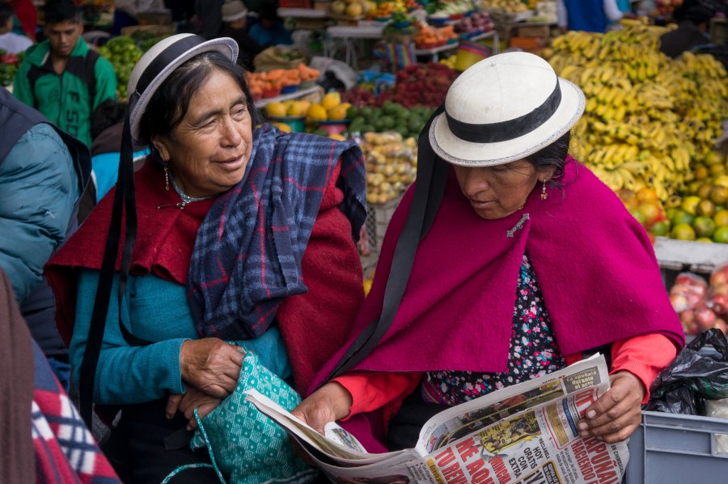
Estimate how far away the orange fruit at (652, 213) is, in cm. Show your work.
Endpoints: (641, 215), (663, 209)
Physical span ≈ 12.3 cm
Span in pixels = √((663 - 641)² + (215 - 209)²) = 23 px
Focal length ≈ 810 px
Depth = focal length · physical span / span in pixels = 810 · 12.3 / 23 = 433.2 cm
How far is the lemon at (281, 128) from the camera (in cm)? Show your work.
Endpoints: (272, 123), (291, 129)
Physical span ≈ 14.7 cm
Span in pixels = √((291 - 272)² + (129 - 123)²) = 20 px
Depth = focal length · physical span / span in pixels = 810 · 14.7 / 20 = 595.4 cm
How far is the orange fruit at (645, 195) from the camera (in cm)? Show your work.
Endpoints: (636, 195), (657, 195)
Physical span ≈ 12.1 cm
Span in pixels = 657 - 636 = 21 px
Depth = focal length · physical span / span in pixels = 810 · 12.1 / 21 = 466.7 cm
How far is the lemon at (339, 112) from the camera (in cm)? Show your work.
Endpoints: (327, 116), (350, 106)
Physical span ≈ 19.2 cm
Span in pixels = √((350 - 327)² + (116 - 106)²) = 25 px
Depth = focal length · physical span / span in pixels = 810 · 19.2 / 25 = 622.1 cm
